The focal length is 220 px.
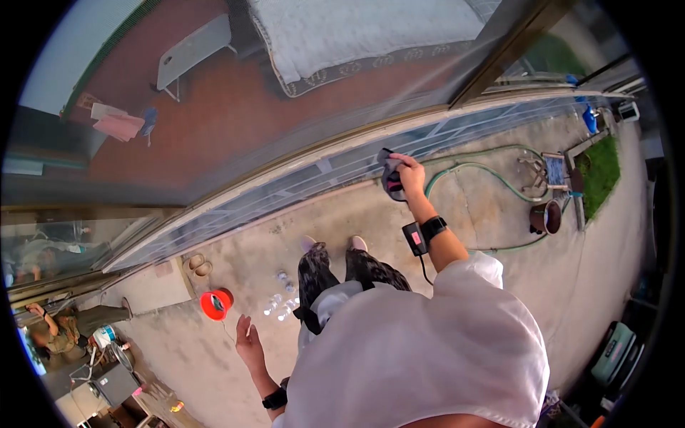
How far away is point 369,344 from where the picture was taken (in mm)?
242

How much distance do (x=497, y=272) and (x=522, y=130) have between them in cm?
174.4

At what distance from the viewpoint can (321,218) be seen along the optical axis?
133.1cm

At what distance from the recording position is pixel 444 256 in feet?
1.335

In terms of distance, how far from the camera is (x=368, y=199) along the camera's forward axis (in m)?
1.296

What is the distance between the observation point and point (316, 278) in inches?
28.33

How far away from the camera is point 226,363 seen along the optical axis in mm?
1441

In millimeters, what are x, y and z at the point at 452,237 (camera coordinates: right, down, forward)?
(239, 43, 406)

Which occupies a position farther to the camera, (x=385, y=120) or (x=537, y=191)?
(x=537, y=191)

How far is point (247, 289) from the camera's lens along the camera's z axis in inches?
53.53

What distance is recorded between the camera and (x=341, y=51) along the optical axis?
32.20 inches

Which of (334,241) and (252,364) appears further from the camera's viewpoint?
(334,241)

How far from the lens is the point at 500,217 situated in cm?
124.1

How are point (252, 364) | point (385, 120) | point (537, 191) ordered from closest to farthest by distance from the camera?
point (252, 364)
point (385, 120)
point (537, 191)

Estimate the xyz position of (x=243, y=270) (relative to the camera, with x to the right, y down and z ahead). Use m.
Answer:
(-0.630, 0.368, 1.366)

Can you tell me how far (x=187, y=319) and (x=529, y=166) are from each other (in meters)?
3.060

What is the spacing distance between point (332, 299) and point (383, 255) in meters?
0.957

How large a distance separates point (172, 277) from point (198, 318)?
1.288 ft

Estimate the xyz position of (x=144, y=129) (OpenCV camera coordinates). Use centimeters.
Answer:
(-157.9, -72.0, 118.4)

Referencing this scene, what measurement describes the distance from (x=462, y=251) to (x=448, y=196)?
0.976 m

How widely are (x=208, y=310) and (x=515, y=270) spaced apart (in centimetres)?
227.9

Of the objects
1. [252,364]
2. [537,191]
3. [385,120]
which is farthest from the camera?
[537,191]
